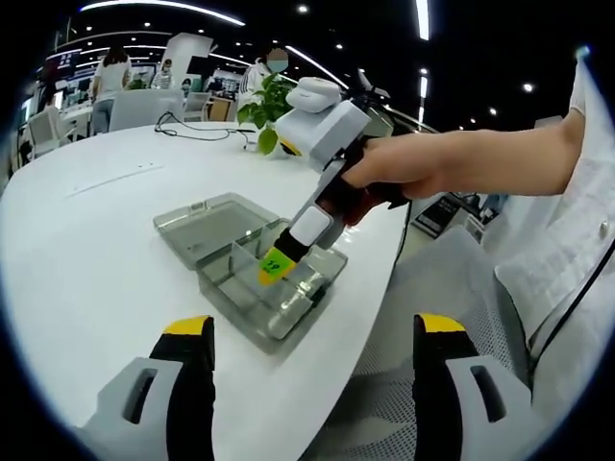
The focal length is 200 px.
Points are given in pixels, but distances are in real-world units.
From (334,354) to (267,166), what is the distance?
556 millimetres

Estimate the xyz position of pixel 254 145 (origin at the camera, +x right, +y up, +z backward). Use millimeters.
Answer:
(-235, 342, -745)

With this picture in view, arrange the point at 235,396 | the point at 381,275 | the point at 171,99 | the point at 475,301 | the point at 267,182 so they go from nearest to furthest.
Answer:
1. the point at 235,396
2. the point at 475,301
3. the point at 381,275
4. the point at 267,182
5. the point at 171,99

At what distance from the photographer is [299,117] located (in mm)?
154

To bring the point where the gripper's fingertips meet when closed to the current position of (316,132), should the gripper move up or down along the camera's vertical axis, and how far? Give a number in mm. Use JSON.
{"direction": "up", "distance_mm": 137}

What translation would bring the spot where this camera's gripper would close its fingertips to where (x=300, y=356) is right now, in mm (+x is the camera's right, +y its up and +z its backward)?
(-16, -75, -68)

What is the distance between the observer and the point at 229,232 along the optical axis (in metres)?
0.26

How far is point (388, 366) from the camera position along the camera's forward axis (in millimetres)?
193

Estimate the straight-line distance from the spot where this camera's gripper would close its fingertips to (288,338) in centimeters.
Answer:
10.6

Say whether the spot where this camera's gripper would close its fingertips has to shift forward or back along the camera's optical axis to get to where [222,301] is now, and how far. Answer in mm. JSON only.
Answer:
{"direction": "forward", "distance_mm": 52}

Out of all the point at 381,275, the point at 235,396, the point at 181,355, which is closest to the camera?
the point at 181,355

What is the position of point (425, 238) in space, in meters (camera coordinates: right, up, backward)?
(1.620, -0.122, -2.593)

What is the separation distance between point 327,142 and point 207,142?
0.69m

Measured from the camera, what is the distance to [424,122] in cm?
431.3

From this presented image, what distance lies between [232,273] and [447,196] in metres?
2.98

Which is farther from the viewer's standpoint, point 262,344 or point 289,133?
point 262,344

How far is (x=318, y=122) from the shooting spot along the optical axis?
15.0cm

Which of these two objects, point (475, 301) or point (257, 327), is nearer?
point (257, 327)

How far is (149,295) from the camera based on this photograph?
0.544 ft

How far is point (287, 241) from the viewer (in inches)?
6.61

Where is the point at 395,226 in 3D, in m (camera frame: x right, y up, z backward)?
(0.244, 0.012, -0.562)

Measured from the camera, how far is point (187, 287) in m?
0.20

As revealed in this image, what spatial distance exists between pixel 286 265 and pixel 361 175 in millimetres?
99

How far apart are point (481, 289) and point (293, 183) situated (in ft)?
1.64

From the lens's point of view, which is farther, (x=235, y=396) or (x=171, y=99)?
(x=171, y=99)

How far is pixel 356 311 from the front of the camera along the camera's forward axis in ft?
0.86

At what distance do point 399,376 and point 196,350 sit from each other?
0.21 m
